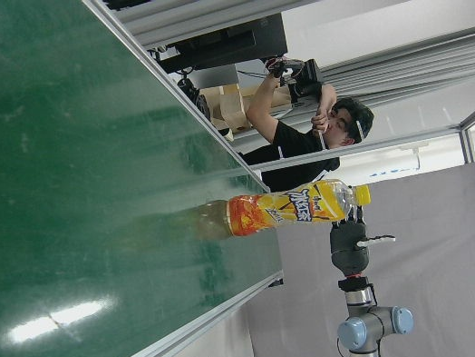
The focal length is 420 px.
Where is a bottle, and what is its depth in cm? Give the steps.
Location: (324, 200)
Edges: (295, 189), (300, 222)
Apparent size = sqrt((300 - 295)^2 + (222 - 189)^2) = 33 px
Physical size ≈ 5.5 cm
Depth = focal length * physical size / apparent size = 420 * 5.5 / 33 = 70.0 cm
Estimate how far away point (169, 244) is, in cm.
38.5
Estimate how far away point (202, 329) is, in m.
0.439
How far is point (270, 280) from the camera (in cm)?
103.2
